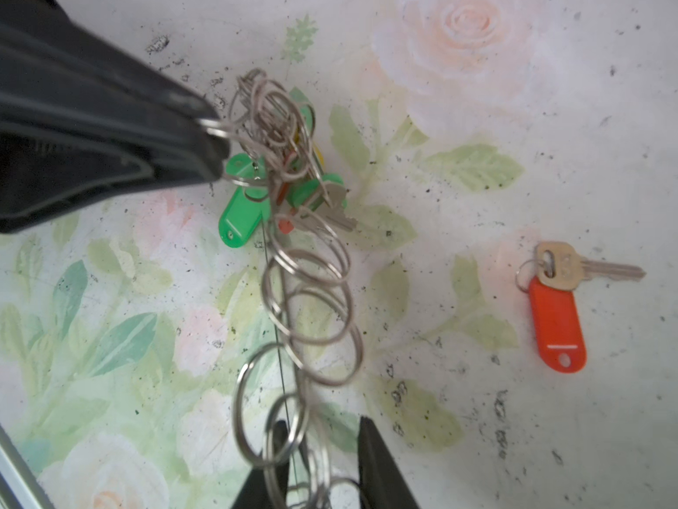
- What is the distance between the camera and the surface at (140, 474)?
- Approximately 161 millimetres.
- The surface at (230, 402) is how far from the camera?
- Approximately 165 millimetres.
- How far from the camera would you say the loose key at (565, 269) is?
- Approximately 165 millimetres.
- Tell me the distance from the viewpoint to the surface at (379, 309).
- Approximately 170 millimetres.
- Tell me the distance from the camera to the surface at (98, 473).
- Approximately 163 millimetres.
- How far is the surface at (226, 339) from where the picture was taken?
- Approximately 172 millimetres.
- I need to know: is the surface at (449, 393) over 310 millimetres from the camera? Yes or no?
- No.
